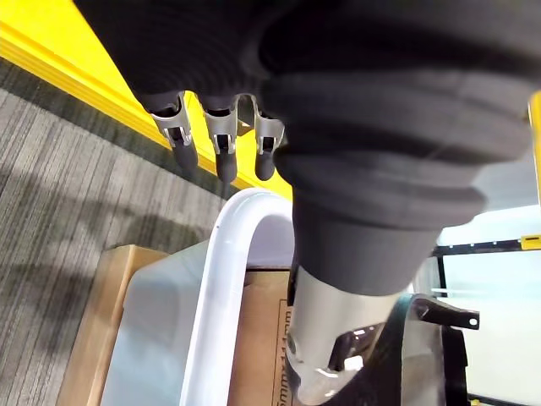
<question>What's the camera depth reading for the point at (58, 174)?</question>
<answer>Approximately 52.0 cm</answer>
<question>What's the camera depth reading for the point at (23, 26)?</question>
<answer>Approximately 35.6 cm</answer>
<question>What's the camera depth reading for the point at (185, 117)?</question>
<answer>Approximately 13.5 cm</answer>
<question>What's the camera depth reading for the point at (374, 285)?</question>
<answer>Approximately 7.2 cm</answer>
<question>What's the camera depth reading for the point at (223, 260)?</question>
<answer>Approximately 18.6 cm</answer>
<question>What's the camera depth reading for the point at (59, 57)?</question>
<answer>Approximately 39.7 cm</answer>
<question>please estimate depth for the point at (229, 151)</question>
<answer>Approximately 16.7 cm</answer>
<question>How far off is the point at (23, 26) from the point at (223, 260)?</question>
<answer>Approximately 47.2 cm</answer>
